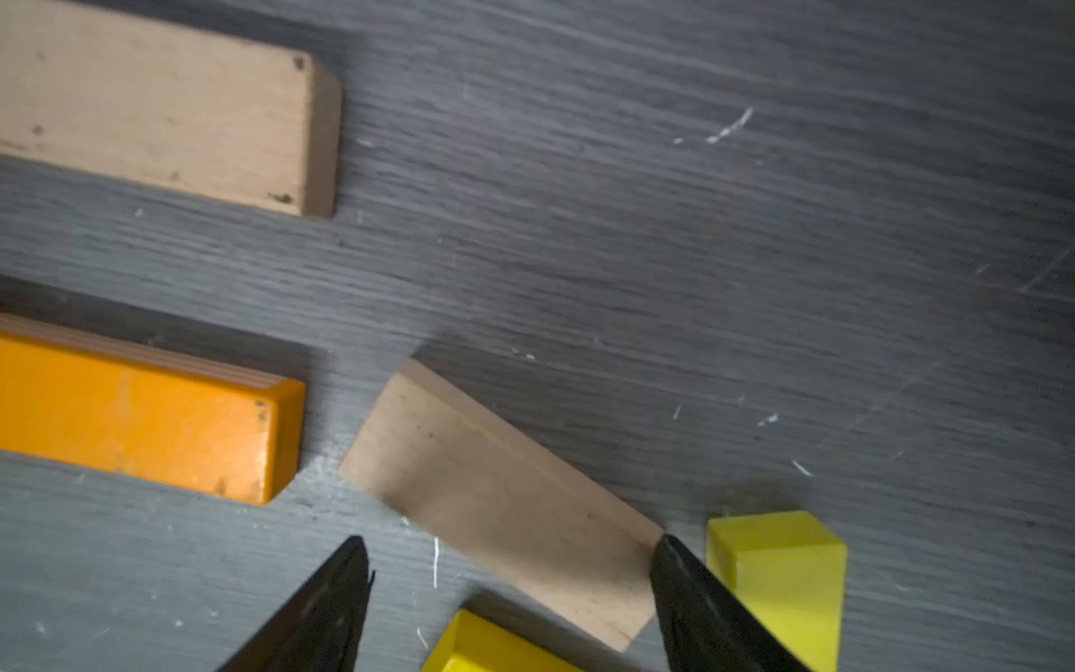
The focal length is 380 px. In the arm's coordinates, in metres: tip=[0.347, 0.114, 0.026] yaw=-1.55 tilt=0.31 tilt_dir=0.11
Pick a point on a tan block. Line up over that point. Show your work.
Tan block: at (500, 500)
Going straight down, the gripper lands at: (523, 549)
Gap right in the image ≈ -0.006 m
Gap up in the image ≈ 0.013 m
Image right, in the arm's axes = (cos(yaw), sin(yaw)) = (cos(-1.55), sin(-1.55)) = (0.021, -1.000)
Image up, in the arm's axes = (-sin(yaw), cos(yaw)) = (1.000, 0.021)
Move = gap right × image right + gap up × image up = -0.006 × (0.021, -1.000) + 0.013 × (1.000, 0.021) = (0.013, 0.006) m
New position = tip + move = (0.347, 0.114) + (0.013, 0.006) = (0.360, 0.120) m
Distance to move = √(0.013² + 0.006²) = 0.014 m
Lined up already (within 0.02 m)? 0.014 < 0.02, so yes
